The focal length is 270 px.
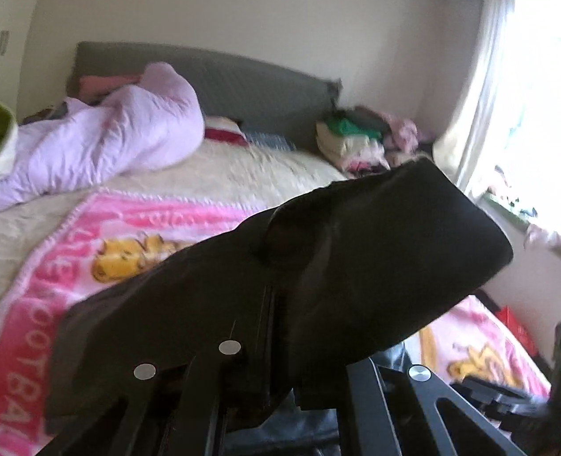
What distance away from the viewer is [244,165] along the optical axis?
1.235 m

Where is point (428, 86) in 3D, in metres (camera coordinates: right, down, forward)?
(1.467, -1.416, 2.166)

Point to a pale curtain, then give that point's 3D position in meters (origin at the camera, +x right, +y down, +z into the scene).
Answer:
(485, 94), at (1.470, -0.961, 1.369)

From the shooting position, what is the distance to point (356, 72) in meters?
2.047

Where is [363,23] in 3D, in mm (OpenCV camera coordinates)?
(720, -1792, 1815)

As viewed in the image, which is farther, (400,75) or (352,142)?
(400,75)

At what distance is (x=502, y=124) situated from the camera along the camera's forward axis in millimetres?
1434

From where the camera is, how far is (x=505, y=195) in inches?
60.55

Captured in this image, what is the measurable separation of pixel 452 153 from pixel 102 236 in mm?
2123

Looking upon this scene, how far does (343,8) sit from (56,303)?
2595 mm

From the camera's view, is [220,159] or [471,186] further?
[471,186]

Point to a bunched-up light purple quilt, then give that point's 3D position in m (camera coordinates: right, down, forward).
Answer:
(118, 138), at (-0.489, -0.270, 0.688)

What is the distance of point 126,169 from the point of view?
2.515ft

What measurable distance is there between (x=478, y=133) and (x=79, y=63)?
2938 millimetres

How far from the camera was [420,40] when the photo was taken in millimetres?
1927

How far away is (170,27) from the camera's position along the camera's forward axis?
5.020 feet

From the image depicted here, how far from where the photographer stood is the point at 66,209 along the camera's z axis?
0.525 metres

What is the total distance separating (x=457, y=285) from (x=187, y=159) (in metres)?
1.180

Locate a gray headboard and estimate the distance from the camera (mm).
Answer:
(237, 81), 1748 mm
